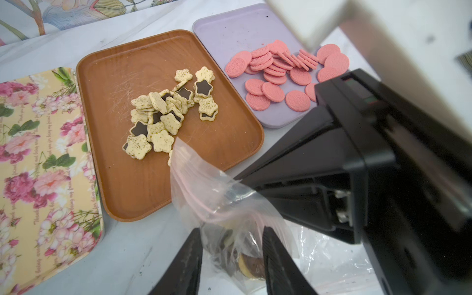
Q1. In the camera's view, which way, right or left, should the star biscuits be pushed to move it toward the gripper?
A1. right

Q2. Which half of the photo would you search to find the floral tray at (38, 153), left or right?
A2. left

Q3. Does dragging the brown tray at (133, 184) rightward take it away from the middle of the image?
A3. no

